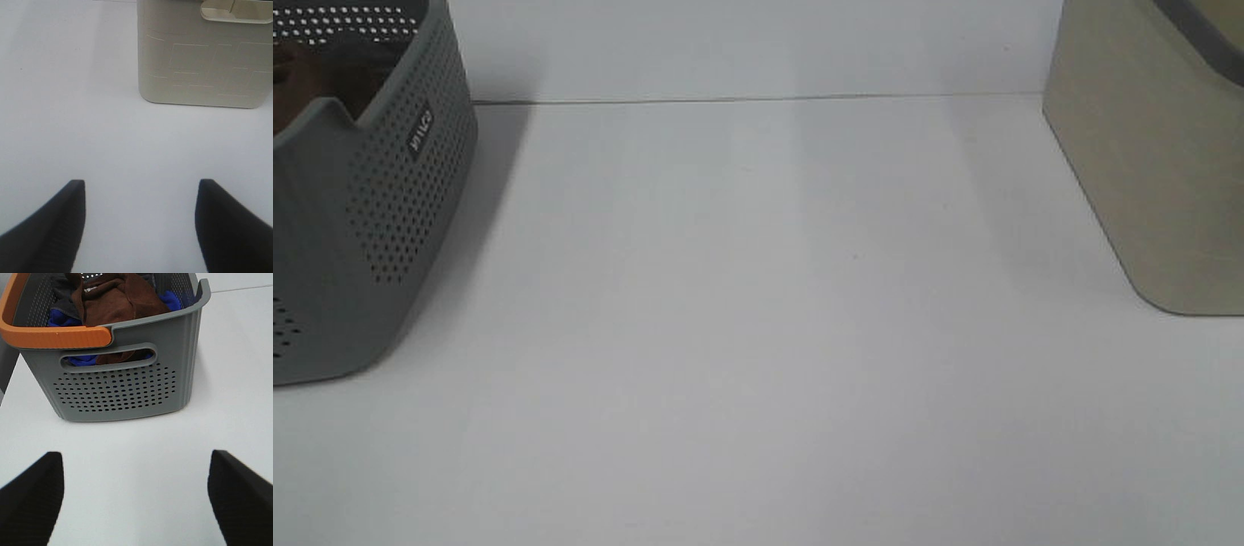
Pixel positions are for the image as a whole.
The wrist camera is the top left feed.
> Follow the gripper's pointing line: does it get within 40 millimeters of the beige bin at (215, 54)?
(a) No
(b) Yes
a
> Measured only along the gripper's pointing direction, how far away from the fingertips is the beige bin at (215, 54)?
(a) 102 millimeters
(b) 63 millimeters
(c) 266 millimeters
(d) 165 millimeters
c
